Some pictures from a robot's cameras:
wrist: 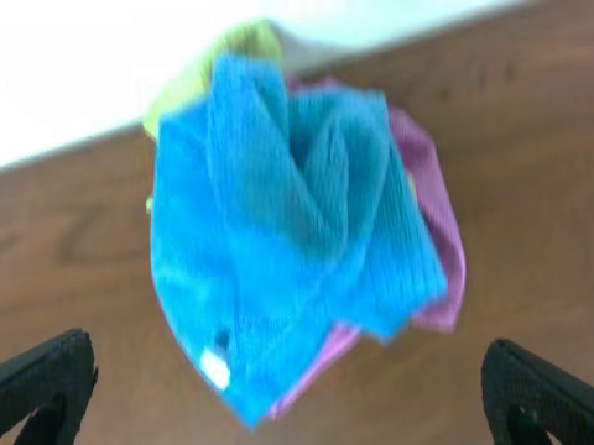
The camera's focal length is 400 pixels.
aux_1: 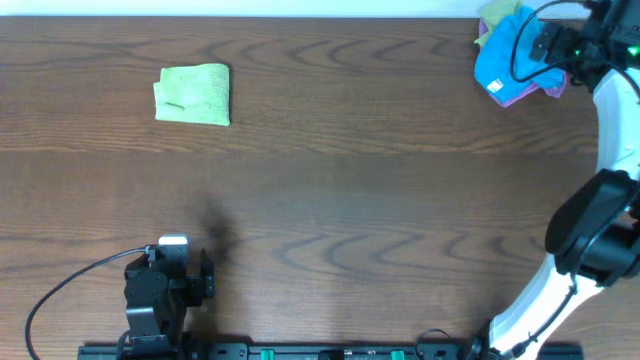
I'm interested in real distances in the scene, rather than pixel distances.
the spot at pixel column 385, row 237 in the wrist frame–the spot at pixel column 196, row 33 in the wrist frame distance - 0.210 m.
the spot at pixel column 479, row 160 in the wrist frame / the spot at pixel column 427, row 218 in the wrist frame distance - 0.071 m.
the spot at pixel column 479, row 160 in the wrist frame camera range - 0.293 m.
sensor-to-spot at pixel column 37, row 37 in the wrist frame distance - 0.265 m.
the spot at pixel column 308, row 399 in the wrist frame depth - 0.260 m.
